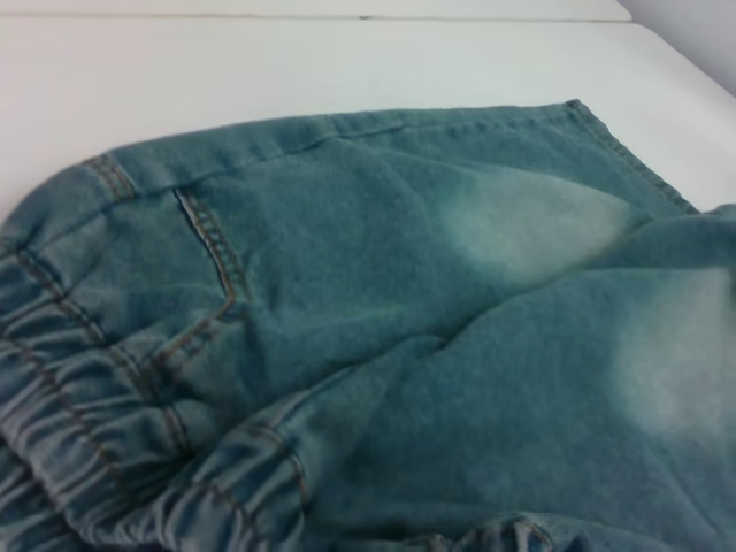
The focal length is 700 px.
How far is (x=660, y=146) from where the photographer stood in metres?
0.58

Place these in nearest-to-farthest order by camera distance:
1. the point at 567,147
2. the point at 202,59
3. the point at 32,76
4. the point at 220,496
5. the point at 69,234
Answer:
the point at 220,496 → the point at 69,234 → the point at 32,76 → the point at 202,59 → the point at 567,147

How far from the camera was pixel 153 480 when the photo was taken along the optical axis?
0.690ft

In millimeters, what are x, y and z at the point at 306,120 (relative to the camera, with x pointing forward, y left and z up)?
(365, 28, 83)

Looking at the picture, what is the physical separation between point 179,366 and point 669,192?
416 millimetres

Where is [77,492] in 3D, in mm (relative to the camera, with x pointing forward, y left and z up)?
(200, 80, -60)

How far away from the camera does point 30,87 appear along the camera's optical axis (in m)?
0.31

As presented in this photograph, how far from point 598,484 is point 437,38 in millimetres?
370

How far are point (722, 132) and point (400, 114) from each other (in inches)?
16.07

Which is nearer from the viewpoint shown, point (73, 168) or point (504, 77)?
point (73, 168)

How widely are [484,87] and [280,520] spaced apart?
1.270 ft

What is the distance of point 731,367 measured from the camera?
36.4 cm

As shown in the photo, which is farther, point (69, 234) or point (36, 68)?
point (36, 68)

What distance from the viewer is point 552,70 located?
596 mm

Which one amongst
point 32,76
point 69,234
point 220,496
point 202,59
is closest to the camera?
point 220,496

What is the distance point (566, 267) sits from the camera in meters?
0.39

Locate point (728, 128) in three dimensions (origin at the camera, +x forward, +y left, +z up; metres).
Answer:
(0.690, -0.359, 0.148)

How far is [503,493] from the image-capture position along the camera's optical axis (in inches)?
10.28

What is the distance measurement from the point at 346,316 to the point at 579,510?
11.7 centimetres

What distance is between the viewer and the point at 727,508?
0.31m

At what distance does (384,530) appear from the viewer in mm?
232

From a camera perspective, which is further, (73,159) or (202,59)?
(202,59)

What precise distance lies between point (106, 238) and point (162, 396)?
6.8 cm
